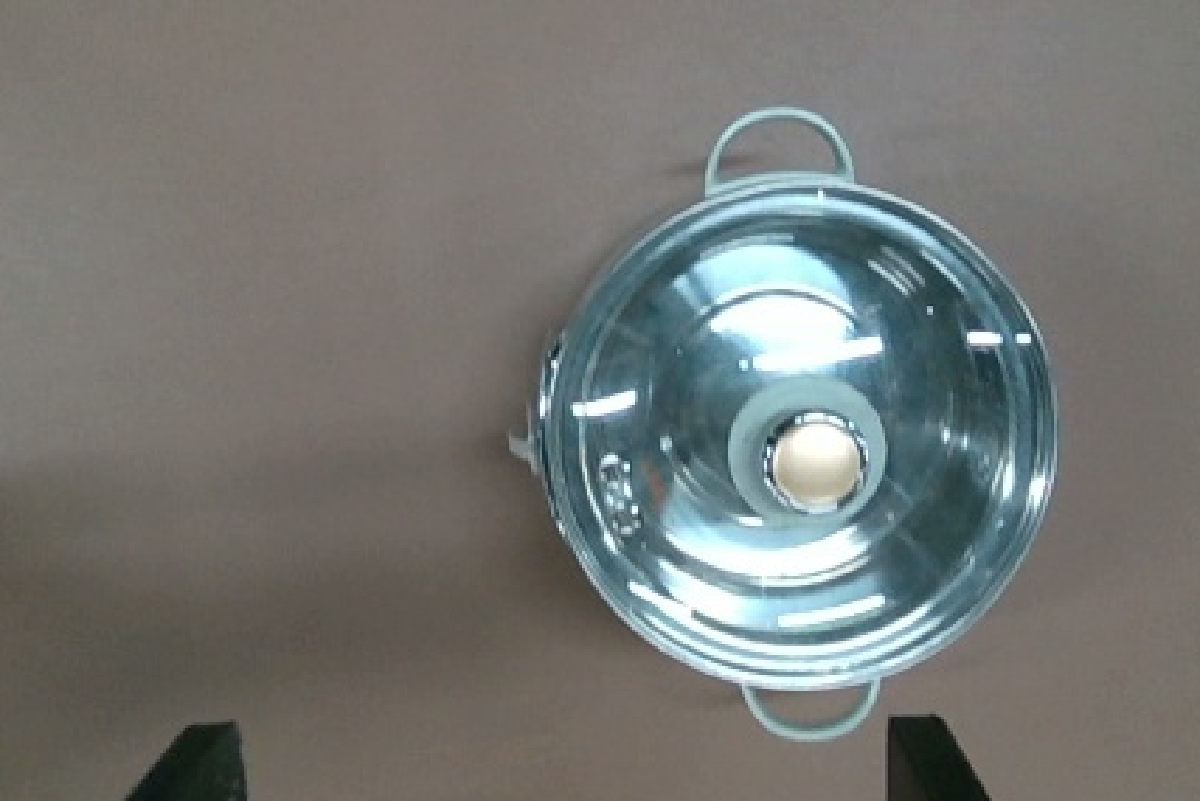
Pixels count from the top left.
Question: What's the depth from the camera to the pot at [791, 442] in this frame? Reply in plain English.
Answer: The depth of the pot at [791, 442] is 46.6 cm.

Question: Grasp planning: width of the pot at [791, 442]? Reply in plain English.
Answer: The width of the pot at [791, 442] is 24.6 cm.

